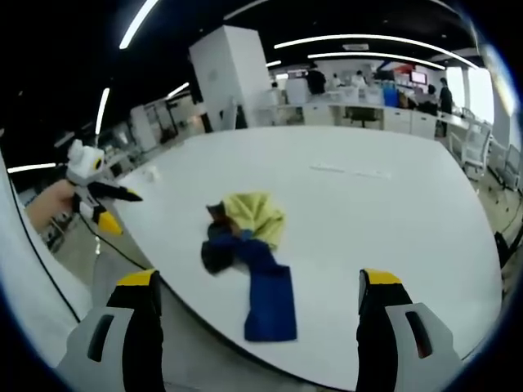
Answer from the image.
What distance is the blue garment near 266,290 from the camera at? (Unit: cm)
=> 28
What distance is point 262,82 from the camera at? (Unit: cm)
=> 287
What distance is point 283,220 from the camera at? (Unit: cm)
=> 41
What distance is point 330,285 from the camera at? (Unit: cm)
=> 26
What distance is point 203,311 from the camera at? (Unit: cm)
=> 27
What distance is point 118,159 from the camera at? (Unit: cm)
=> 434
